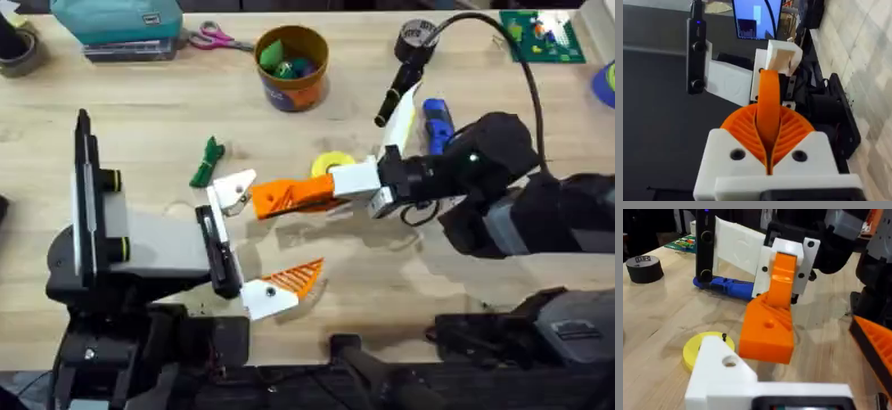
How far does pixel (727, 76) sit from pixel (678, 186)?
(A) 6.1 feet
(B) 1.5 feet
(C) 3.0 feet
A

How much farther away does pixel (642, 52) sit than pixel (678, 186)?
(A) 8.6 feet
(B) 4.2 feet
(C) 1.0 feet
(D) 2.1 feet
B

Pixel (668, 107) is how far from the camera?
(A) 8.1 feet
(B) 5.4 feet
A

